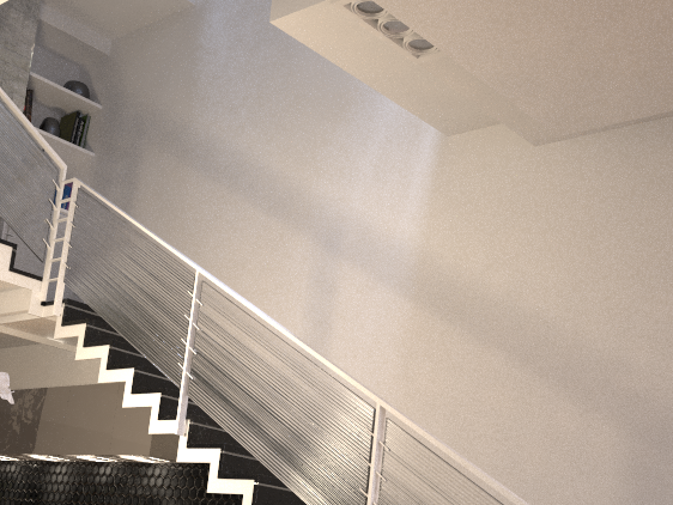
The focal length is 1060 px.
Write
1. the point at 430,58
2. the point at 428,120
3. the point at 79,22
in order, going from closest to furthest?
the point at 430,58
the point at 428,120
the point at 79,22

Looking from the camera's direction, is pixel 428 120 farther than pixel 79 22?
No

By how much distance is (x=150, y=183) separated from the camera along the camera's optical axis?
8.56 metres

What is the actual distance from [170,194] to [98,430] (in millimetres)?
1968

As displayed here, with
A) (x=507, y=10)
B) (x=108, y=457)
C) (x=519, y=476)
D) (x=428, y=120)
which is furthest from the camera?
(x=108, y=457)

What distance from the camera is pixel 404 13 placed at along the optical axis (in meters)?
4.70

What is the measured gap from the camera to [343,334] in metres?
6.71

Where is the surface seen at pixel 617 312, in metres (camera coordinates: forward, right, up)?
(5.51, 1.44, -0.31)

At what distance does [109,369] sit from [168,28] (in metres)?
3.48

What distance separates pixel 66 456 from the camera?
7.75 metres

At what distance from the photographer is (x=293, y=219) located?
24.0ft

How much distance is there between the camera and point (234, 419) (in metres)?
5.75

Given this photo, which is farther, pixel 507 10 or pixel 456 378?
pixel 456 378

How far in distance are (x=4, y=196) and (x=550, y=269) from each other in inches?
147

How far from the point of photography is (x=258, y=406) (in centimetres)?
566

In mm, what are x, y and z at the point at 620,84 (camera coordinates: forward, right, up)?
(5125, 1318, 773)

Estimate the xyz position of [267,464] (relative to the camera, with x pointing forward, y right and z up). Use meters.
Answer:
(5.48, -0.36, -1.11)

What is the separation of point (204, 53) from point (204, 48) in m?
0.04

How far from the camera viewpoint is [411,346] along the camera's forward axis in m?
6.32

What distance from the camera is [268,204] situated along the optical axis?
24.7 feet

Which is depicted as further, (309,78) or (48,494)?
(48,494)

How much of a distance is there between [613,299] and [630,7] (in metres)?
1.63

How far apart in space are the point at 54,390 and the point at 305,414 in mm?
3281
